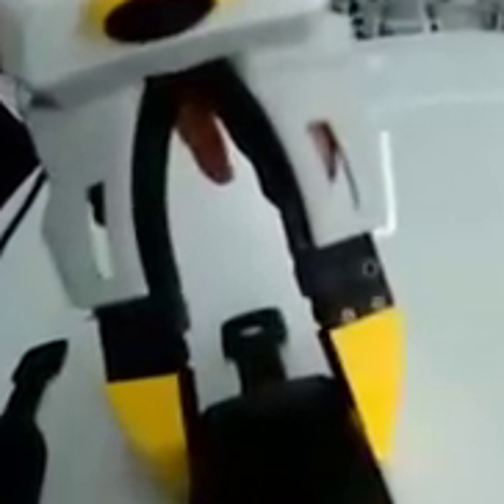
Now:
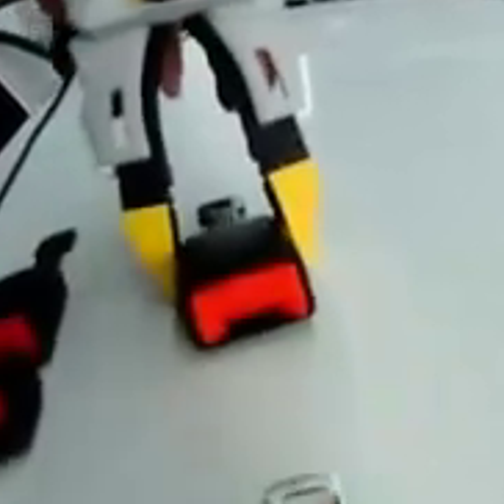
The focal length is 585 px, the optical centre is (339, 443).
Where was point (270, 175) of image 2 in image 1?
[329, 329]
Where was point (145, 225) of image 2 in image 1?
[140, 402]
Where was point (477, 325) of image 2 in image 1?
out of view
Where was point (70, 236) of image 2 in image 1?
[60, 349]
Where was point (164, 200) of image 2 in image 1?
[174, 359]
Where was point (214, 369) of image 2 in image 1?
out of view
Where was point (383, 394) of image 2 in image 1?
out of view
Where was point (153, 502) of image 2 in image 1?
out of view
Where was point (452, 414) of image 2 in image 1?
out of view
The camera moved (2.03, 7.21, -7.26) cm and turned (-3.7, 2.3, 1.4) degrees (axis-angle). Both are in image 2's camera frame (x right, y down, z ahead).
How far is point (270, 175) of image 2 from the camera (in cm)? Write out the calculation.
In image 1: (329, 329)
Lens distortion: too large to triangulate
Depth by eye ≈ 22.6 cm
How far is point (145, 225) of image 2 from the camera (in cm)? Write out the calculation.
In image 1: (140, 402)
Lens distortion: too large to triangulate
Depth by eye ≈ 22.4 cm
